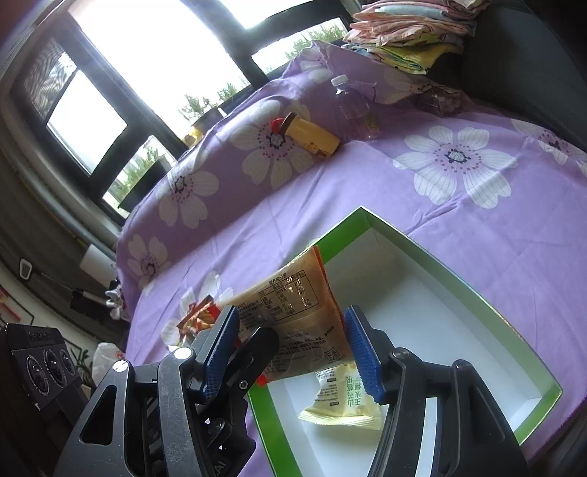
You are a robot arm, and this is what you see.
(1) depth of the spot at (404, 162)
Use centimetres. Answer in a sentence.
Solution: Seen from the camera, the spot at (404, 162) lies at a depth of 34.1 centimetres.
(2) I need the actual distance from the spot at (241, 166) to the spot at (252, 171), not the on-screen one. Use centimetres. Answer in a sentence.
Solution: A straight line from the spot at (241, 166) to the spot at (252, 171) would be 3.2 centimetres long.
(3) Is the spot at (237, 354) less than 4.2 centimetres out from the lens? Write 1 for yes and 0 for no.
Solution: 0
